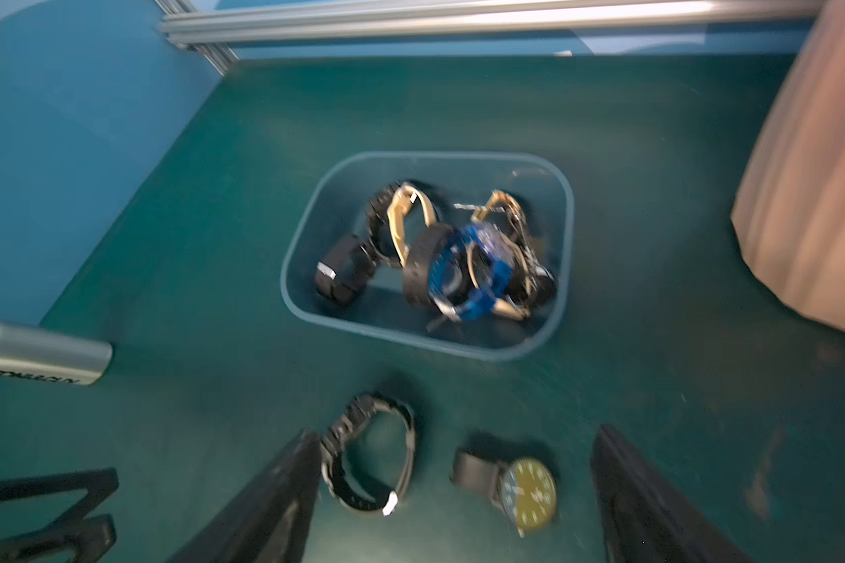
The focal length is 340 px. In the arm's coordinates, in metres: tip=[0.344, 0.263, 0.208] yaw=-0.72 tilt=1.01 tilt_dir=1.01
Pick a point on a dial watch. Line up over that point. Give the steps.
Dial watch: at (529, 490)
Going straight down, the gripper lands at: (506, 466)
Offset right in the image ≈ 0.014 m
Offset up in the image ≈ -0.014 m
Image right, in the arm's axes = (cos(yaw), sin(yaw)) = (cos(-0.72), sin(-0.72)) = (0.752, -0.659)
Image up, in the arm's axes = (-sin(yaw), cos(yaw)) = (0.659, 0.752)
Move = offset right × image right + offset up × image up = 0.014 × (0.752, -0.659) + (-0.014) × (0.659, 0.752) = (0.001, -0.020) m
New position = tip + move = (0.344, 0.263) + (0.001, -0.020) = (0.345, 0.243) m
Distance to move = √(0.001² + (-0.020)²) = 0.02002 m
Lined up already (within 0.02 m)? 0.02002 ≥ 0.02, so no
